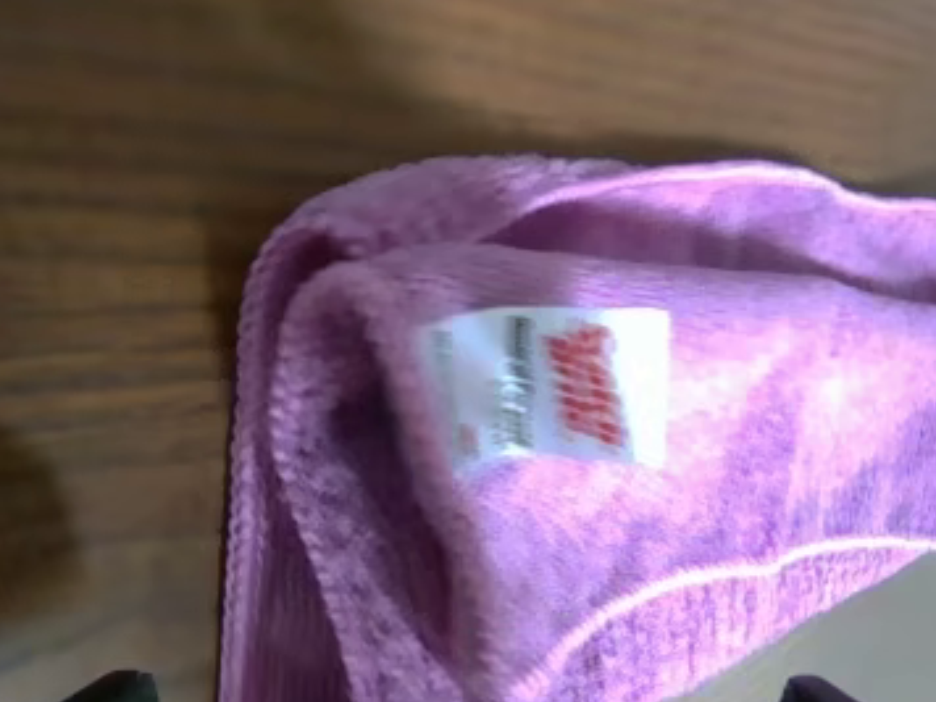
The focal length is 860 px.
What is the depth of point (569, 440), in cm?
11.3
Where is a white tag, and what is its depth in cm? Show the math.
Location: (548, 374)
Edges: (437, 387), (666, 387)
Size in pixels = 666 − 437 = 229 px
Actual size ≈ 3.0 cm
Distance = focal length × actual size / size in pixels = 860 × 3.0 / 229 = 11.3 cm
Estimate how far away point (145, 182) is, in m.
0.104
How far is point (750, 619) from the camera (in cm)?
19.7
